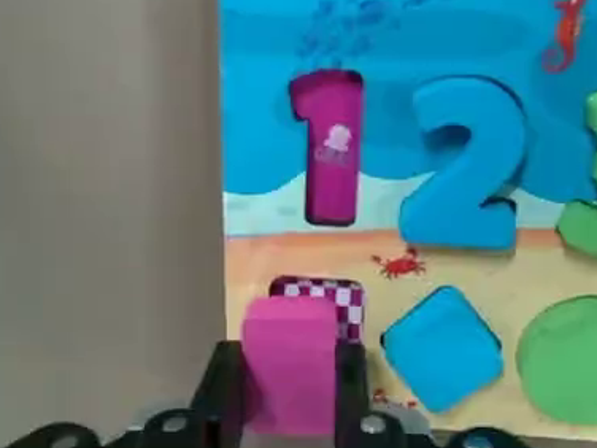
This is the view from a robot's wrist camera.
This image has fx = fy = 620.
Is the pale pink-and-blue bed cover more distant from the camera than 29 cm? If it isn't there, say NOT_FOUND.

NOT_FOUND

Could you estimate how far pixel (324, 43) is from the camera?

12.9 cm.

Tell me how far into the scene pixel (399, 226) sits, measured from the camera.

14.2 cm.

